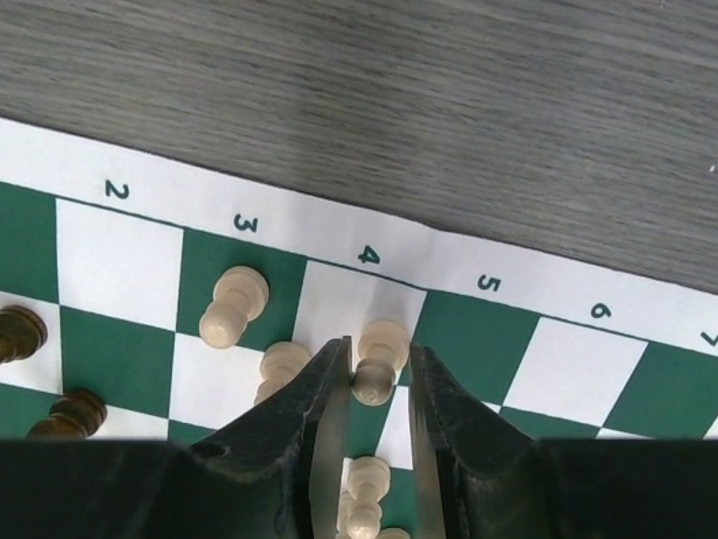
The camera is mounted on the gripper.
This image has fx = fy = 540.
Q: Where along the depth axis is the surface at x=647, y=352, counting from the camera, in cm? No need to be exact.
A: around 17 cm
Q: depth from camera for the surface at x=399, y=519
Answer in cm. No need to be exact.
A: around 20 cm
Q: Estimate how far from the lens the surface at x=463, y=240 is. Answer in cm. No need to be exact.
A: around 15 cm
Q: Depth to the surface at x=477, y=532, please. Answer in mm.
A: around 53 mm
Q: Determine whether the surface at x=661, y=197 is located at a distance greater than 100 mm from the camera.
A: yes
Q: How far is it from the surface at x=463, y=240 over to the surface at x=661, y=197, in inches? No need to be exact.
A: around 2 in
